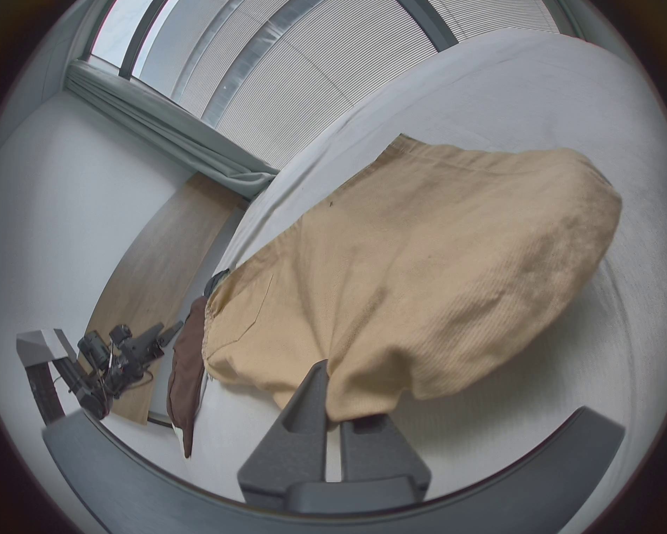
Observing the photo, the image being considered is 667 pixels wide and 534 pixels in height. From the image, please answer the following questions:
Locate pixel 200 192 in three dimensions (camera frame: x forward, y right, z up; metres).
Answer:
(0.990, -0.886, 0.495)

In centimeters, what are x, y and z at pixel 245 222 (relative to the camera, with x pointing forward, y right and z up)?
(88.4, -46.2, 23.3)

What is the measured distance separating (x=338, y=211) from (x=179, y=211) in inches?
45.92

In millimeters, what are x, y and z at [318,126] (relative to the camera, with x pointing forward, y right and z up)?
(909, -88, 826)

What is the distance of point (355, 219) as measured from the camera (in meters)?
0.169

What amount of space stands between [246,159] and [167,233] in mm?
653

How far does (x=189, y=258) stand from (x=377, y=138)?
1045 millimetres

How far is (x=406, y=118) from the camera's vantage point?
9.65 inches

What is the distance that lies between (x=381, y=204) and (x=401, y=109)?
0.999ft

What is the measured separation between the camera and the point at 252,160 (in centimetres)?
100.9

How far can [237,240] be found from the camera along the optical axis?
0.782m

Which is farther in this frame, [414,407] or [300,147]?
[300,147]

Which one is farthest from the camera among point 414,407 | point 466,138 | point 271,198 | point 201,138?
point 201,138

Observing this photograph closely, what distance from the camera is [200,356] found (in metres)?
0.327

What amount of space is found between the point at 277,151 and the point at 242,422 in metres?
1.294

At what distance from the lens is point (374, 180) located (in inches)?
7.17

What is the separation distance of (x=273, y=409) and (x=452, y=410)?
6.52 inches

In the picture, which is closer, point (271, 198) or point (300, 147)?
point (271, 198)

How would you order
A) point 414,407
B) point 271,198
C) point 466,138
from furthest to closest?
point 271,198 → point 466,138 → point 414,407

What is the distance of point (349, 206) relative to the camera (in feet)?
0.617

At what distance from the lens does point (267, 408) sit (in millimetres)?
156

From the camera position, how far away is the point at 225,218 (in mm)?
1078

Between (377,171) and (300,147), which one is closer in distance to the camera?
(377,171)
